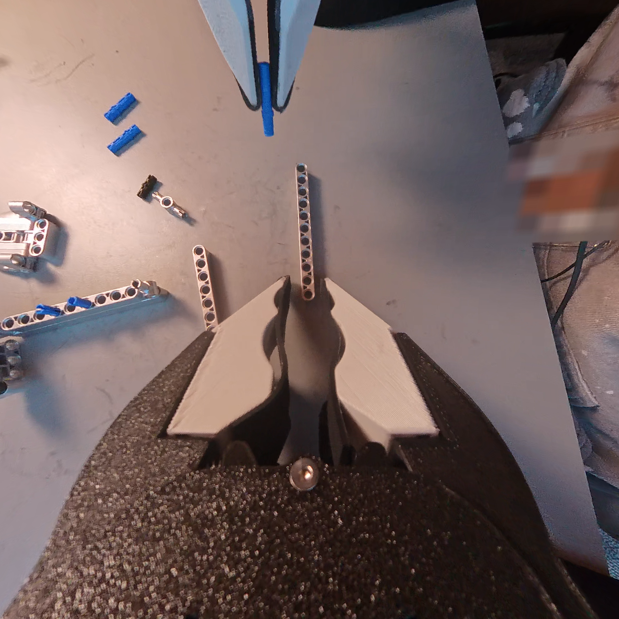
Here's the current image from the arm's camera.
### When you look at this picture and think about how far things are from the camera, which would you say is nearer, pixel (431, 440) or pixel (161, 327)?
pixel (431, 440)

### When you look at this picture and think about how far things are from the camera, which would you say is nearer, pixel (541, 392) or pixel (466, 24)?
pixel (541, 392)

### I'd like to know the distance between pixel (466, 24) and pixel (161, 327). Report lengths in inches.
11.6

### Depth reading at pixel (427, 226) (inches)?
6.4

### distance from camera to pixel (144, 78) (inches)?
7.1

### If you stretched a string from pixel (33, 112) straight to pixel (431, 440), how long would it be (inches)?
11.6

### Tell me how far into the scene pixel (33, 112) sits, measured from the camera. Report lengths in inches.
6.9

